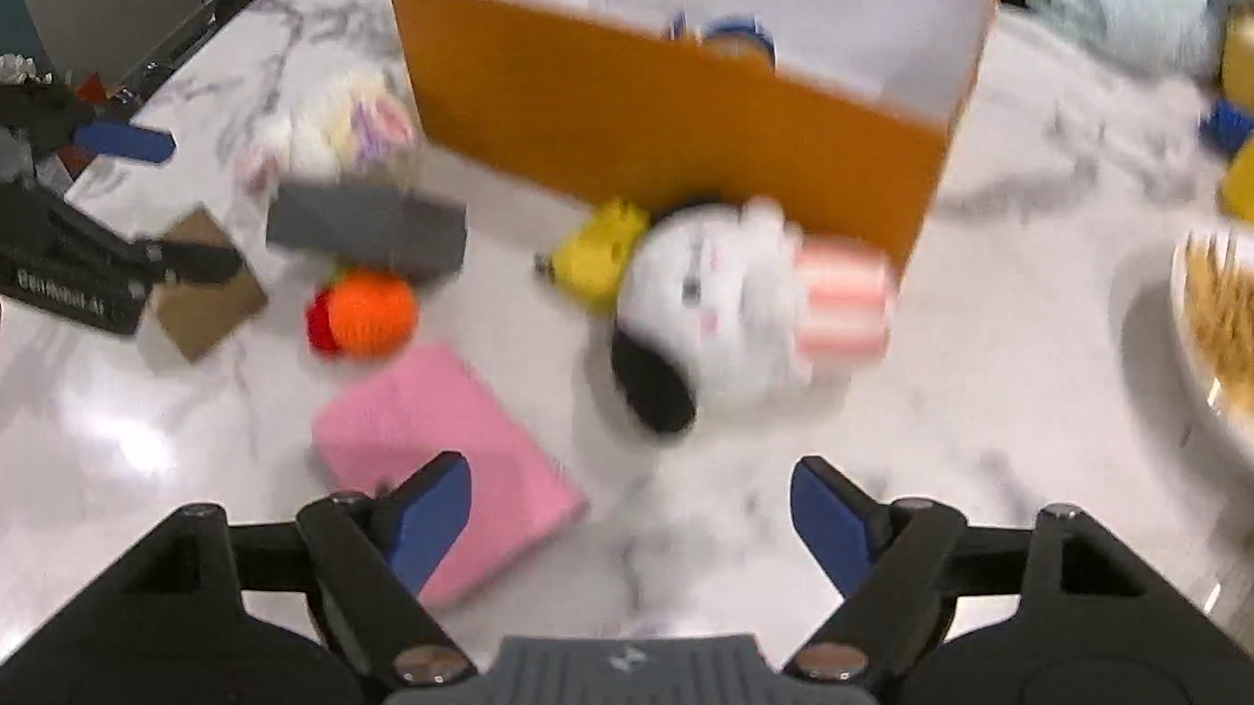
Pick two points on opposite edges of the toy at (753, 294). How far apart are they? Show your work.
Real size ≈ 11.2 cm
Edges: (611, 345), (876, 250)
Apparent size = √((876 - 611)² + (345 - 250)²) = 282 px
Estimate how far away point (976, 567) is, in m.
0.077
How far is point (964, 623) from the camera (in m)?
0.203
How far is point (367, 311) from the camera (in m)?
0.281
